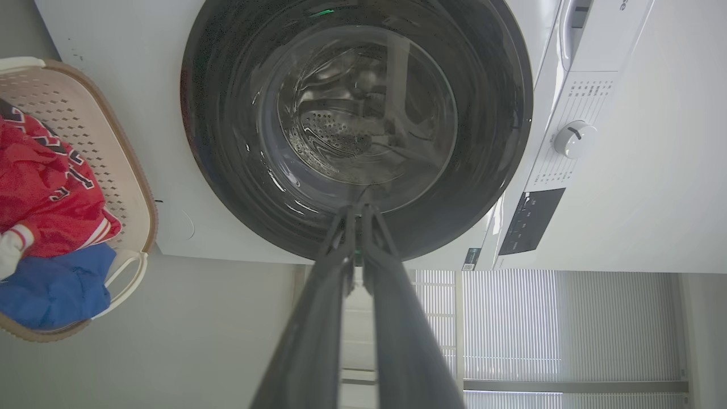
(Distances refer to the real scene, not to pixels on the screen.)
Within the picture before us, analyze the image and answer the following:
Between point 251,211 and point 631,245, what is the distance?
0.782 meters

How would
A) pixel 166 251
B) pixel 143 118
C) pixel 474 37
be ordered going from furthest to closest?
pixel 166 251, pixel 143 118, pixel 474 37

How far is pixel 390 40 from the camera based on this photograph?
14.80 inches

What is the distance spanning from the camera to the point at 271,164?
474mm

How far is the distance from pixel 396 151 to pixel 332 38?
19.7 centimetres

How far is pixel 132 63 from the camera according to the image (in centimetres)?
39.9

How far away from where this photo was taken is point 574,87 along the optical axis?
38.1 cm

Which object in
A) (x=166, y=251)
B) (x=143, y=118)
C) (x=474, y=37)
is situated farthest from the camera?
(x=166, y=251)

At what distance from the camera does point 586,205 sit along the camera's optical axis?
0.515 m

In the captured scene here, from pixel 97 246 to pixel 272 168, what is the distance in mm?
280

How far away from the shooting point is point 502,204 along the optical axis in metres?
0.494

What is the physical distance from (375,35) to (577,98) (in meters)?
0.303

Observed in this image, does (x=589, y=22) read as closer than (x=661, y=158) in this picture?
Yes

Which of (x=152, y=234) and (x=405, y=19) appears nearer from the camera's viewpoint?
(x=405, y=19)

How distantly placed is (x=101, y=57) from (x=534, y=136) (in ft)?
2.192

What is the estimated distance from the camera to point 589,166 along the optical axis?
46.5 centimetres

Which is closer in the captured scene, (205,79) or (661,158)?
(205,79)

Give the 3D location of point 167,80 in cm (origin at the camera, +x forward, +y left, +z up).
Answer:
(41.0, 29.3, 17.4)

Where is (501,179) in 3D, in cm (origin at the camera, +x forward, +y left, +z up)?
(41.7, -21.1, 2.5)

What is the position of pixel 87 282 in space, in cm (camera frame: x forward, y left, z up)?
(33.1, 34.3, -10.8)

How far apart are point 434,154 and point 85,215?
512mm

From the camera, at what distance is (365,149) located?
19.26 inches

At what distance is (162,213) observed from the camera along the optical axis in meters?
0.561
